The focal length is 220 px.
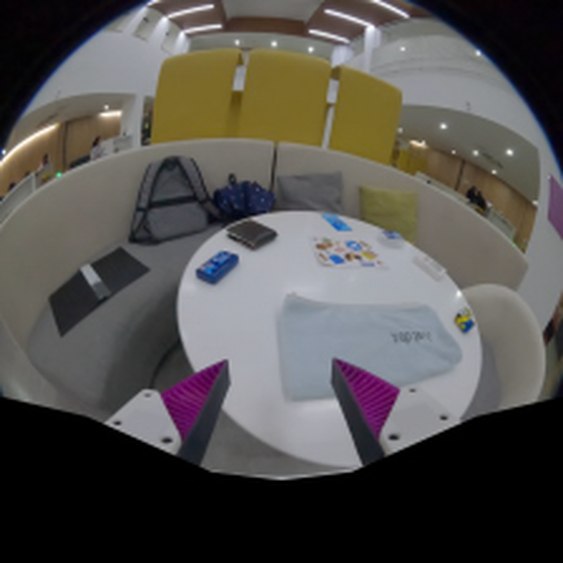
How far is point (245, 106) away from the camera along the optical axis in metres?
1.062

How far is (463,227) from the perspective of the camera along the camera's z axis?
1003 mm

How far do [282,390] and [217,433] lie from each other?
69.2cm

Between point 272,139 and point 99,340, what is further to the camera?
point 272,139

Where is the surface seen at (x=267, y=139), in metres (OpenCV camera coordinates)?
(-0.093, -0.925, 1.226)

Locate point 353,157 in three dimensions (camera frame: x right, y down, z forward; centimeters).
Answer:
(46.9, -81.2, 122.8)

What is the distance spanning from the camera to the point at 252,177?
1.268m

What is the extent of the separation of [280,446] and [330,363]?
0.154 meters

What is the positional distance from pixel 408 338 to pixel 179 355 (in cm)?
96.1

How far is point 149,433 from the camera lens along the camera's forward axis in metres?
0.058

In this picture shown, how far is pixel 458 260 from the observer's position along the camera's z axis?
42.63 inches

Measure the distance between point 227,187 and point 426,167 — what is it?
8.040 meters

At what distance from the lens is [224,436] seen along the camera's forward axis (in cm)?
71.4

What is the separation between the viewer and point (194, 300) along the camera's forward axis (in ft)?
1.316

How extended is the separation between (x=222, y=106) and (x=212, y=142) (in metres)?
0.311

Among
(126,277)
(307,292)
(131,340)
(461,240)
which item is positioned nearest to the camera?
(307,292)

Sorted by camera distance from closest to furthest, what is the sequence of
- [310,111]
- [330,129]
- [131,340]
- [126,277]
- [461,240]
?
[131,340], [126,277], [461,240], [310,111], [330,129]

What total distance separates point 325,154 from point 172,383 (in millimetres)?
1545

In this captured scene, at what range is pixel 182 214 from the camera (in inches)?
39.55

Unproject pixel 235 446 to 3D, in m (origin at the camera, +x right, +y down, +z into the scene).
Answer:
(-0.190, 0.672, 0.685)

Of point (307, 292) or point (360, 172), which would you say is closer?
point (307, 292)

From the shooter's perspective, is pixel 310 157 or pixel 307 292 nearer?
pixel 307 292

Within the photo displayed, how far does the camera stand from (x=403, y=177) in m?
1.181
